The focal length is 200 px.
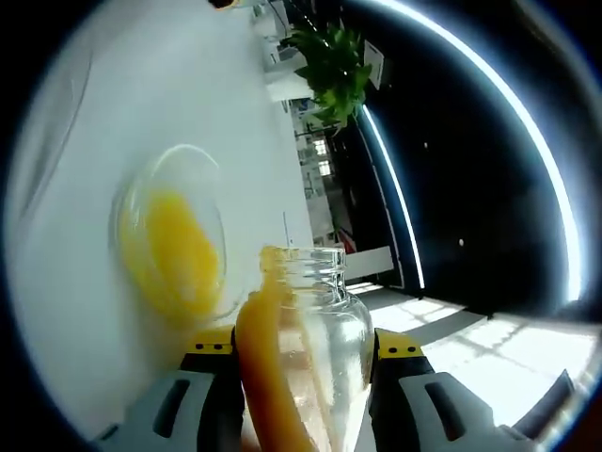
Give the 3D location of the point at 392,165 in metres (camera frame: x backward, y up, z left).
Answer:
(-3.814, 1.436, -1.742)

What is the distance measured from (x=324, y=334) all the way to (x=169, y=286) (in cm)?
7.7

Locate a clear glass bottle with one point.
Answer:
(314,330)

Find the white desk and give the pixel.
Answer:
(141, 85)

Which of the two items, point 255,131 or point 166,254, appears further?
point 255,131

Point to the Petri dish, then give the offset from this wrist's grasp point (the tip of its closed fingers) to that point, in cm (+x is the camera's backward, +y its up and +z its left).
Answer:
(171, 234), offset (4.0, 5.4, 8.6)

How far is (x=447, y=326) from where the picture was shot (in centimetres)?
192.2

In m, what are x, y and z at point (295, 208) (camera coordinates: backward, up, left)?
(-0.601, 0.073, 0.045)

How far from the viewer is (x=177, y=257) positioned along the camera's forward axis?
0.291 ft

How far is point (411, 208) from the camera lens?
354.7 centimetres

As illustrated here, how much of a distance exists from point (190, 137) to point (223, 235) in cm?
8.1

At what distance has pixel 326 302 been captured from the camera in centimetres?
8.2

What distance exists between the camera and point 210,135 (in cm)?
14.3

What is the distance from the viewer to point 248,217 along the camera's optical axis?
0.694ft

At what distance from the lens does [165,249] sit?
0.080 m

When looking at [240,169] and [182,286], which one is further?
[240,169]

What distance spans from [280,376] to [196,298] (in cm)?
6.6

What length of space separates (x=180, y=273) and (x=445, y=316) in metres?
3.227

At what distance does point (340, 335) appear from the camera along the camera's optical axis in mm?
74

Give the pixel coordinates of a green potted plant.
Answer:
[333, 56]

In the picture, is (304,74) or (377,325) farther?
(377,325)
